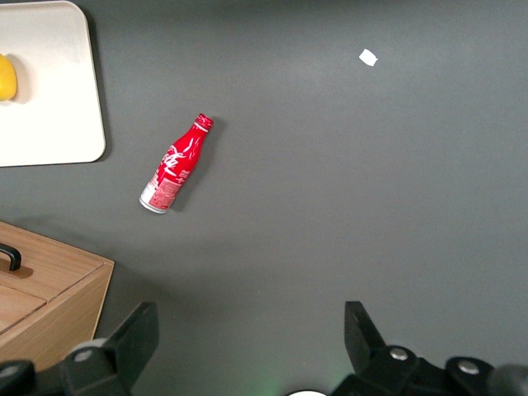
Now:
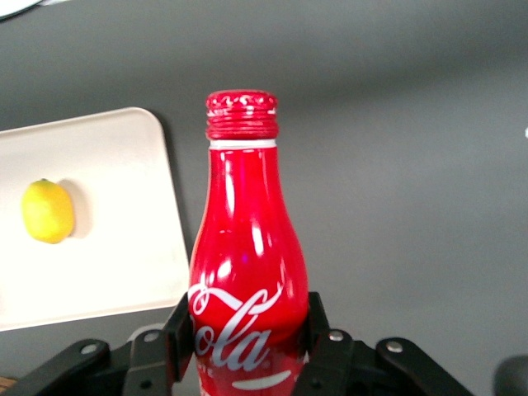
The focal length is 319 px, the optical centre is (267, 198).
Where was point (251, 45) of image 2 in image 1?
out of view
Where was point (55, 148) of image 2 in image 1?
[2, 27]
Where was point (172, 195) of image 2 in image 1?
[93, 75]
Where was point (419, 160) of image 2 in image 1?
[281, 68]
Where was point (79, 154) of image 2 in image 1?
[22, 35]
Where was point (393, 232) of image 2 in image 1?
[257, 122]
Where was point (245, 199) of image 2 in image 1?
moved
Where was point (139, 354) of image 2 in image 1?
on the gripper
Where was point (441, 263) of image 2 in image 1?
[292, 150]
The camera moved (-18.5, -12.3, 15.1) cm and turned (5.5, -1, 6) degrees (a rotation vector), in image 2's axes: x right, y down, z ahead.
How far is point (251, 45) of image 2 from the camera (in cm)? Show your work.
Match in image 1: out of view, so can't triangulate
Depth by eye ≈ 40.4 cm
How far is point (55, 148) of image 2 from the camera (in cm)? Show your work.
Match in image 1: (2, 27)
Lens distortion: small
With the camera's turn undone = (2, 27) rotated by (-5.5, 1, -6) degrees = (8, 93)
Shift in y = 93 − 148 = -55 px
Pixels from centre = 93 − 198 = -105 px
Depth = (focal length × move down − pixels from centre × move ahead) ÷ shift = (319 × (-12.3) − (-105) × 15.1) ÷ (-55) = (-3923.7 − (-1585.5)) ÷ (-55) = -2338.2 ÷ (-55) = 42.5 cm
